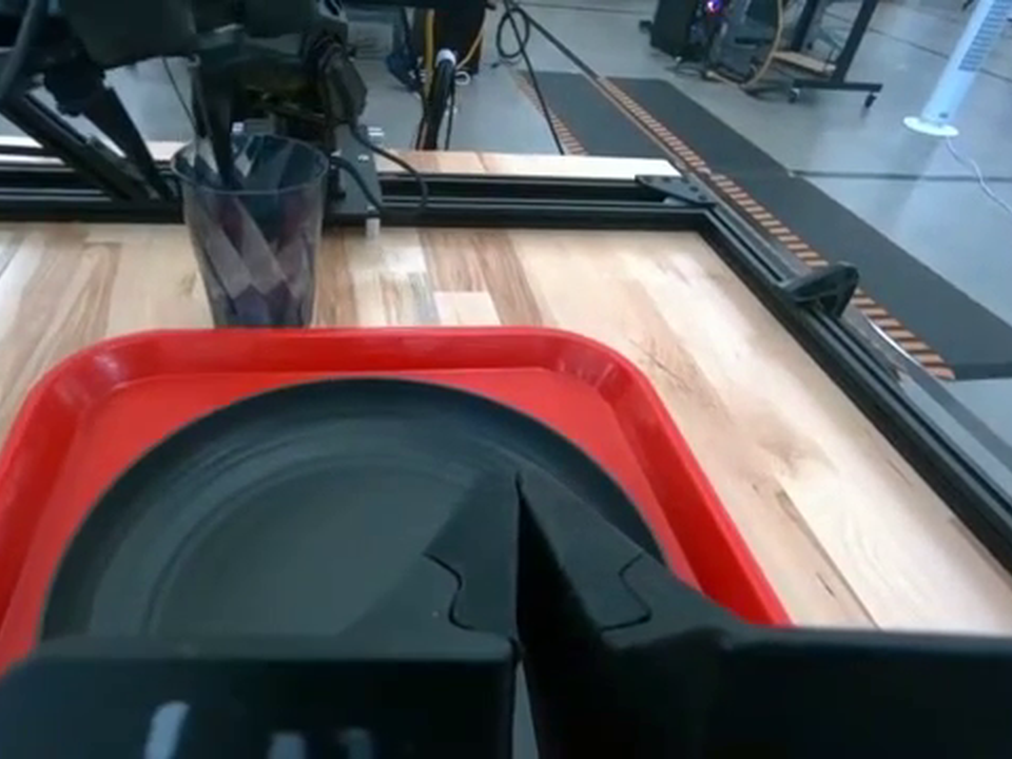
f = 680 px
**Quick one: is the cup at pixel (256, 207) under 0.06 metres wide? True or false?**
False.

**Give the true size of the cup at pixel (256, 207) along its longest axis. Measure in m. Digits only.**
0.113

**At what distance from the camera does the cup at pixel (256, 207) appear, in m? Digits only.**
0.374

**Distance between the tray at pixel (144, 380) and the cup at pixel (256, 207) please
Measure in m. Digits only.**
0.126

